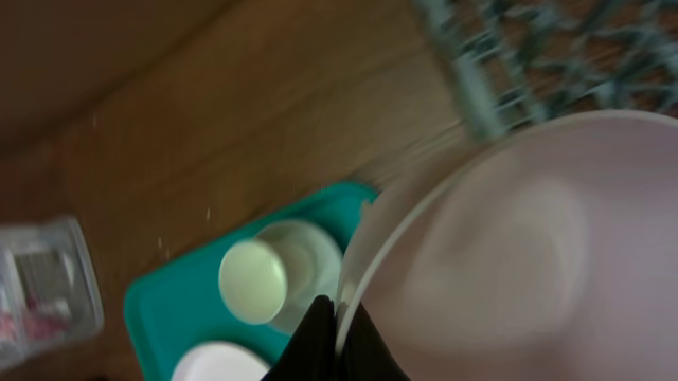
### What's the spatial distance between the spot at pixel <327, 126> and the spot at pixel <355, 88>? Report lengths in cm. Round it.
Approximately 5 cm.

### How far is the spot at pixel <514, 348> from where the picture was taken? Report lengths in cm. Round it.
13 cm.

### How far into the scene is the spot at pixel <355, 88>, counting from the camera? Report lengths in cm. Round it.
38 cm.

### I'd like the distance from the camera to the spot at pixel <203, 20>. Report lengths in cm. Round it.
It's about 44 cm away.

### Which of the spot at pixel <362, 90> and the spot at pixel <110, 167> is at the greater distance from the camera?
The spot at pixel <110, 167> sits farther back.

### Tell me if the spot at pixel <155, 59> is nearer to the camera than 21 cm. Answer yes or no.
No

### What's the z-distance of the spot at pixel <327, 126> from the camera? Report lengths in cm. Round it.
It's 39 cm away.

